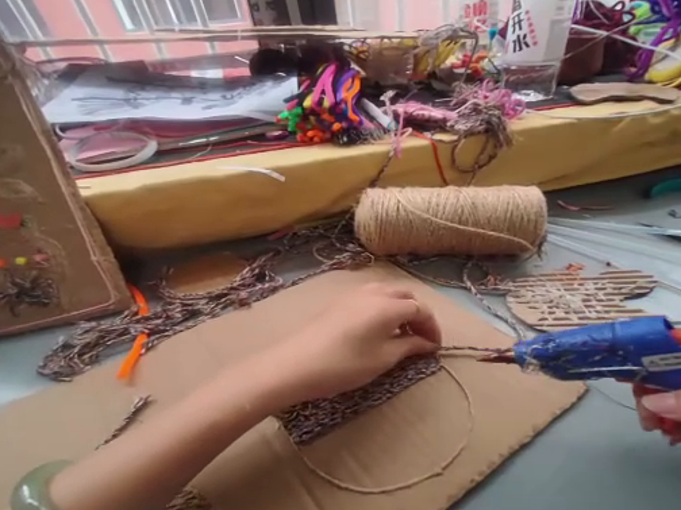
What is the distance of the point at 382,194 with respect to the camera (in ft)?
1.193

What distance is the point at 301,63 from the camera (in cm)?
65.0

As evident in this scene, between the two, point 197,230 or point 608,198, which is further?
point 608,198

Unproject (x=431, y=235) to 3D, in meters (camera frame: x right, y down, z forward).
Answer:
(0.077, -0.022, 0.358)

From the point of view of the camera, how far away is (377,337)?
237 mm

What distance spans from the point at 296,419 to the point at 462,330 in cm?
13.9

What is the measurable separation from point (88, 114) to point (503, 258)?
0.447 metres

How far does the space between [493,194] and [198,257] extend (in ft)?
0.967

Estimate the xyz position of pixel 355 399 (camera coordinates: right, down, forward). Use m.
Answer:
(0.009, 0.120, 0.266)

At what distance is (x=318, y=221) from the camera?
0.465 meters

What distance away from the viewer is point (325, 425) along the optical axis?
10.04 inches

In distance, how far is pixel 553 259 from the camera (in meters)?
0.385

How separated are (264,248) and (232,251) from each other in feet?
0.109

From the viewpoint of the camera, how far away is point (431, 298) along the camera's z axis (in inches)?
13.73

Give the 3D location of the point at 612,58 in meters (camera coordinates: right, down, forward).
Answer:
(0.371, -0.358, 0.568)

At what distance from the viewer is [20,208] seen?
0.347 m

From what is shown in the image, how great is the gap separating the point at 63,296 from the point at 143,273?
2.92 inches

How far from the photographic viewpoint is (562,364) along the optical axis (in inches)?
7.90

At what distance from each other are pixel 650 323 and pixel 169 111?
1.553 ft
